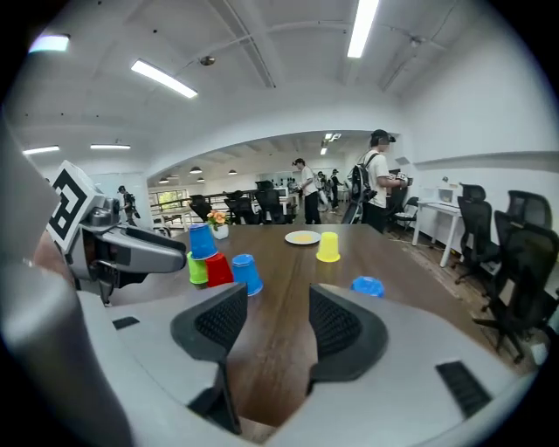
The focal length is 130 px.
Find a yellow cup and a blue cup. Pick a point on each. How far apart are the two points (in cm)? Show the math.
Yellow cup: at (328, 253), depth ≈ 37.8 cm
Blue cup: at (245, 272), depth ≈ 26.6 cm
Difference across the image ≈ 22.1 cm
Depth difference = 37.8 - 26.6 = 11.2 cm
Straight-line distance = √(difference across the image² + depth difference²) = √(22.1² + 11.2²) = 24.8 cm
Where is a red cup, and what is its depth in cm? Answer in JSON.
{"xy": [220, 273], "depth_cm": 28.6}
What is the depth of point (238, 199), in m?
2.008
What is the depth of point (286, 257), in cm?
42.8
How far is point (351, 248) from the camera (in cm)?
44.5
